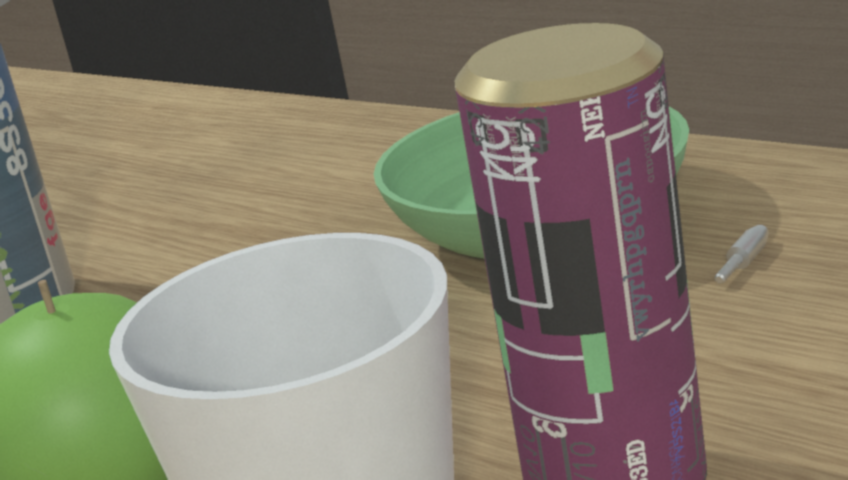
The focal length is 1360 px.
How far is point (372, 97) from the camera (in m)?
3.29
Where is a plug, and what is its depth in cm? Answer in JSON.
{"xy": [743, 251], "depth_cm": 50.3}
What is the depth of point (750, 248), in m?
0.51
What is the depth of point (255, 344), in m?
0.37
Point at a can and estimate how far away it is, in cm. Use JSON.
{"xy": [585, 252], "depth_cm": 33.6}
